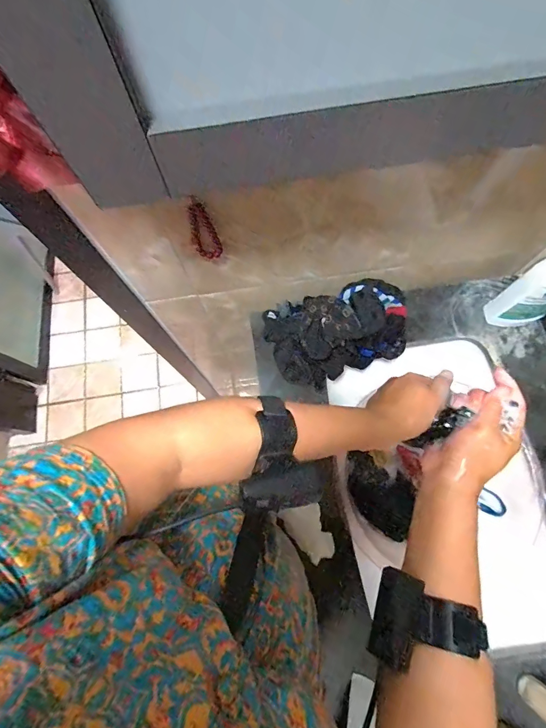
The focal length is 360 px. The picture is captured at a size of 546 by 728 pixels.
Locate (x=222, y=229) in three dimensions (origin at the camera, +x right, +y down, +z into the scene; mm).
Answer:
(-65, -173, 463)

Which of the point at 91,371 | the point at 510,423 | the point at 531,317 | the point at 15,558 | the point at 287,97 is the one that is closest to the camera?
the point at 15,558

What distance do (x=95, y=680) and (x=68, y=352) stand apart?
157.1 centimetres

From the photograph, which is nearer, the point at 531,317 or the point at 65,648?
the point at 65,648

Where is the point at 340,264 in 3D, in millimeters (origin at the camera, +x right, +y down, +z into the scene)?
(107, -157, 571)

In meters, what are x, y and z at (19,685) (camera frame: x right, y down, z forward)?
(-0.110, 0.139, 0.156)

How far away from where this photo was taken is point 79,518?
0.211 meters

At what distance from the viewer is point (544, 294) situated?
20.76 inches

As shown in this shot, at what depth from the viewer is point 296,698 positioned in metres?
0.234

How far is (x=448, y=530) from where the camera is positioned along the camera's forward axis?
339 mm

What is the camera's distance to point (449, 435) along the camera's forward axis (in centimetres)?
38.1

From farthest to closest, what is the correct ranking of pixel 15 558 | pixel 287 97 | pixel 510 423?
pixel 510 423 → pixel 287 97 → pixel 15 558

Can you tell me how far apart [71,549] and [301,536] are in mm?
395

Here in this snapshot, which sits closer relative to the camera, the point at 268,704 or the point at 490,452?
the point at 268,704

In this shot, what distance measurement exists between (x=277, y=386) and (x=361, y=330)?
6.71 inches

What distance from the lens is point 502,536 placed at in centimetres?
57.1

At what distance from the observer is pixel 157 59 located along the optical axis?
0.694 ft

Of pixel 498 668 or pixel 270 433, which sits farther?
pixel 498 668

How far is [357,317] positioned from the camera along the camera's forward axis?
546 mm

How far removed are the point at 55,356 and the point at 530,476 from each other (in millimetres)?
1640

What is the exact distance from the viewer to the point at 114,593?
0.705 feet

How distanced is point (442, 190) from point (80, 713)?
1.930ft

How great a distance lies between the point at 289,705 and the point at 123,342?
1.541 m
